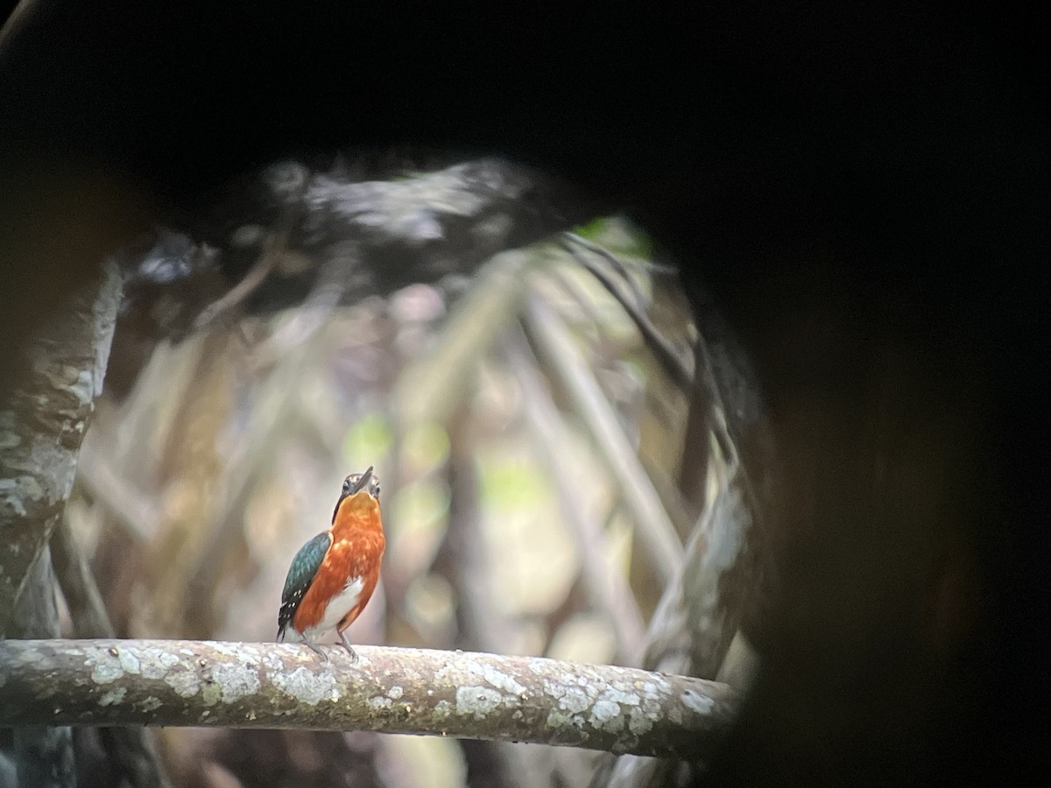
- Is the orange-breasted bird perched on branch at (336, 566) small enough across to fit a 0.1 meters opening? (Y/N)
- Y
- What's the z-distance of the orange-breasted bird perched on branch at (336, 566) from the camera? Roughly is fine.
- Its depth is about 78 centimeters.
